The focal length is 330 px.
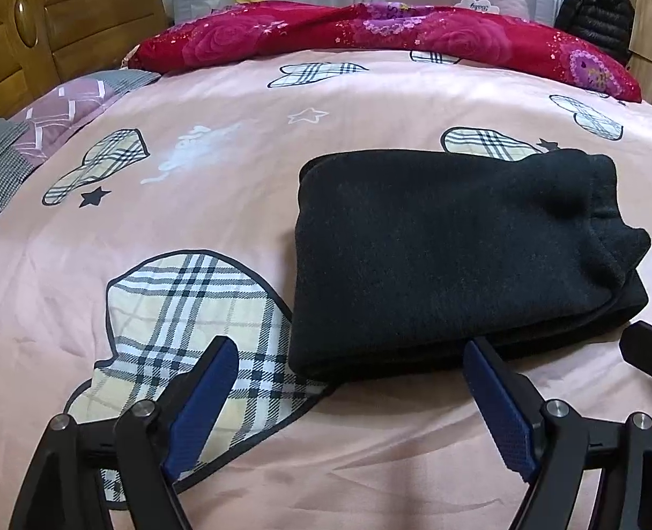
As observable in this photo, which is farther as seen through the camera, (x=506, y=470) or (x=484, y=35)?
(x=484, y=35)

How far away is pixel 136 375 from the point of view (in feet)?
0.569

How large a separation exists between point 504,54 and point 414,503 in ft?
3.043

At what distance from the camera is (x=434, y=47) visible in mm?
675

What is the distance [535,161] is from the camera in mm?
172

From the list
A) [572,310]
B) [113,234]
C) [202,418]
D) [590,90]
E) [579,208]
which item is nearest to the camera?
[202,418]

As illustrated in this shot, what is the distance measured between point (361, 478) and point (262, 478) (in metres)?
0.046

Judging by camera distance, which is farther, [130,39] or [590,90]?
[130,39]

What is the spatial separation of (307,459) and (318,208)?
0.133 m

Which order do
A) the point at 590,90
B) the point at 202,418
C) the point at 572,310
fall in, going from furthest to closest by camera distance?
the point at 590,90
the point at 572,310
the point at 202,418

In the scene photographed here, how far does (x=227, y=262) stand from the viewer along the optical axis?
0.802ft

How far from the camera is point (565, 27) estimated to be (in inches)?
54.97

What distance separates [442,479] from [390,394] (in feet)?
0.176

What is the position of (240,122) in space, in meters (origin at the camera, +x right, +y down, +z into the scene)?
(-0.125, -0.202, 0.432)

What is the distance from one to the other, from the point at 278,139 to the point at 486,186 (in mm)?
288

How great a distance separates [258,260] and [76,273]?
0.589ft

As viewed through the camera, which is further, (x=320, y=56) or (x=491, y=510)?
(x=320, y=56)

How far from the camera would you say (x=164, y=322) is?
0.206 meters

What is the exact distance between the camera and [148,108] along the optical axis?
0.532 meters

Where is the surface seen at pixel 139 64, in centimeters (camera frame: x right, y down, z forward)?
(-56.3, -57.6, 72.5)

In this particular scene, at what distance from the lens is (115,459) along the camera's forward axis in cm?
5.9

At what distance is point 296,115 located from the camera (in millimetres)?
438

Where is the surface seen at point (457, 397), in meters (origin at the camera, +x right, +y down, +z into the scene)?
(0.068, 0.071, 0.155)
